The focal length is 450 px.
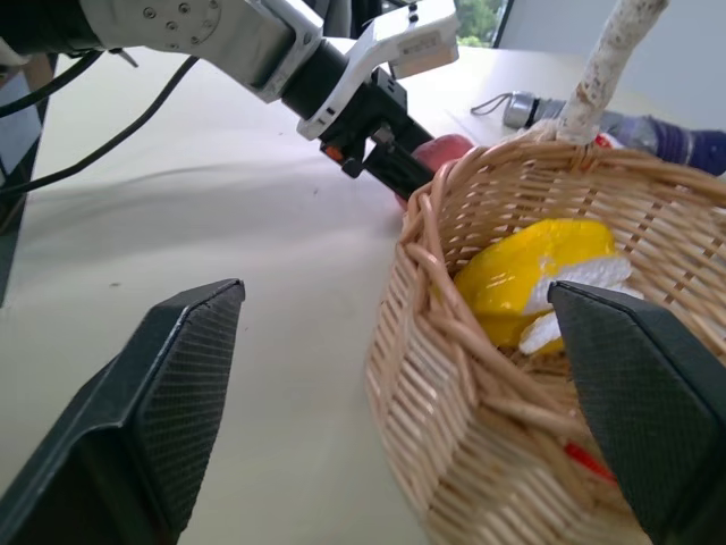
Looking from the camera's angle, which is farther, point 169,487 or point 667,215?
point 667,215

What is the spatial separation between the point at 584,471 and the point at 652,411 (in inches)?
2.21

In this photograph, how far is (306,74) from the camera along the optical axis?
0.26m

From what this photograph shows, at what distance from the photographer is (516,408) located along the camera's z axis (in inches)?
4.62

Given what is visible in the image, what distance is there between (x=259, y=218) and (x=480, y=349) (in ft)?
0.69

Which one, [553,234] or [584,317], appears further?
[553,234]

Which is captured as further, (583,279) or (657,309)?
(583,279)

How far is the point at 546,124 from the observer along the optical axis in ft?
0.77

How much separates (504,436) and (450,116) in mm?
442

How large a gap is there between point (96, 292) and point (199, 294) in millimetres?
192

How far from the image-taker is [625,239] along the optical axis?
0.26 meters

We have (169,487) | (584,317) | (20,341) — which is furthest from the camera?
(20,341)

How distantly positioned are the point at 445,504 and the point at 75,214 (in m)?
0.27

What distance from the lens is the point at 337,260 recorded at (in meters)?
0.28

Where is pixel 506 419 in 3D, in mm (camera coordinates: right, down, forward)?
(41, 41, 123)

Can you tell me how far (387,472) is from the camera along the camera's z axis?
0.617 feet

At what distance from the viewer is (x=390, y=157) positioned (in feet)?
0.92

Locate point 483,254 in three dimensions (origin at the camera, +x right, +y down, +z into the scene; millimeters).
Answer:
(66, -9, 235)

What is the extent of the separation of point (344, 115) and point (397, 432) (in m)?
0.18

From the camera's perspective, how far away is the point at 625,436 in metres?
0.07

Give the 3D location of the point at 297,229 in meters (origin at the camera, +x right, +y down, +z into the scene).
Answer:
(-0.040, -0.028, 0.298)

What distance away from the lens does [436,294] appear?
0.14m

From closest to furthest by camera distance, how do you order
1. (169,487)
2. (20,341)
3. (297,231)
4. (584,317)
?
(169,487) → (584,317) → (20,341) → (297,231)
